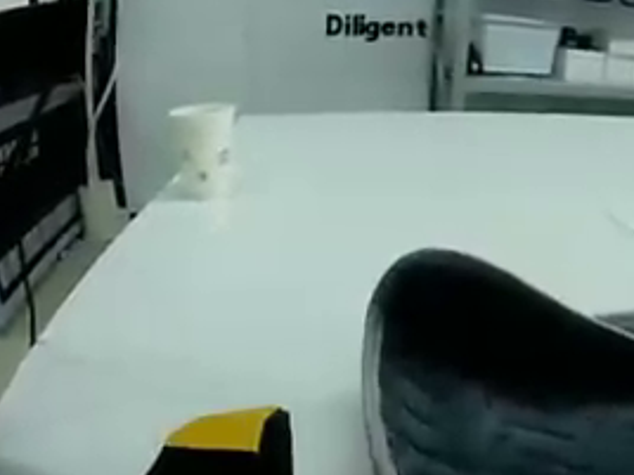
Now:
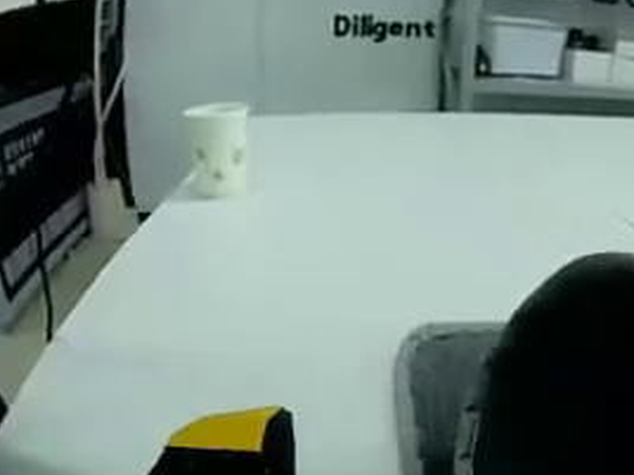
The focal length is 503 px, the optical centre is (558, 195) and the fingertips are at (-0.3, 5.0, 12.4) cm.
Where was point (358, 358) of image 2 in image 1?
[343, 358]
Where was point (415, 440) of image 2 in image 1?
[388, 448]
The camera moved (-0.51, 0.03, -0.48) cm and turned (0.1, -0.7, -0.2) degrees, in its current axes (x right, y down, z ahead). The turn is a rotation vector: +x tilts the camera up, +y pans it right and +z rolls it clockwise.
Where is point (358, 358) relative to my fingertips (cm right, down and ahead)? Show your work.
Same point in image 1: (343, 358)
Lens distortion: too large to triangulate
Depth ≈ 23.2 cm
Right of the camera ≈ -10.2 cm
Down from the camera ≈ 8.3 cm
From the fingertips = (right, down, depth) − fingertips = (-10.2, 8.3, 23.2) − (-0.3, 5.0, 12.4) = (-9.9, 3.3, 10.8) cm
Between the fingers? no
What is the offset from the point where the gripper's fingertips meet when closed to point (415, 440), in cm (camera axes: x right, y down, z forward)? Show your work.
Same point in image 1: (388, 448)
Lens distortion: too large to triangulate
Depth ≈ 17.7 cm
Right of the camera ≈ -5.7 cm
Down from the camera ≈ 9.8 cm
From the fingertips = (right, down, depth) − fingertips = (-5.7, 9.8, 17.7) − (-0.3, 5.0, 12.4) = (-5.4, 4.8, 5.3) cm
Between the fingers? no
